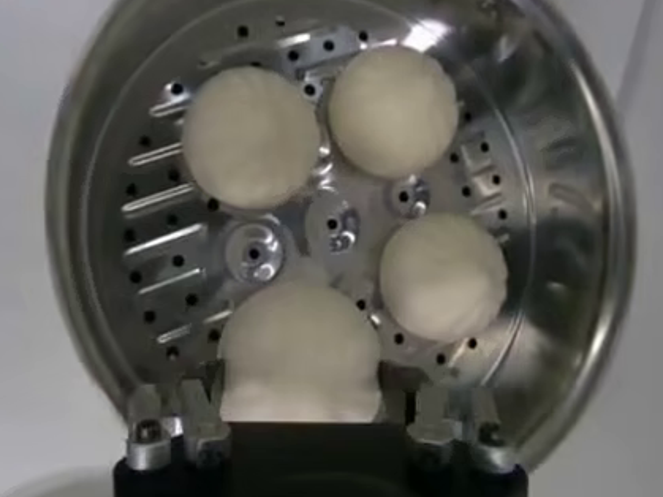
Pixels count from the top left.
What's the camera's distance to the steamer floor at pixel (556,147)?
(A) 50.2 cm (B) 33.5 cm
(B)
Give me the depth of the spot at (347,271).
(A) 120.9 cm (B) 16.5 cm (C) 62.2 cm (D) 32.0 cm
(D)
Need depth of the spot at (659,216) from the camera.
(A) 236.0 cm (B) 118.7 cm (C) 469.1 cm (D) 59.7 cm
(D)
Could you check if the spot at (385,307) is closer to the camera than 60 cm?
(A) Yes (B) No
(A)
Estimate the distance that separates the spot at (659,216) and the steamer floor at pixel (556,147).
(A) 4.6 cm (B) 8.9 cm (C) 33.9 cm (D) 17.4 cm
(C)
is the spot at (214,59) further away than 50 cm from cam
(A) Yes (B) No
(B)
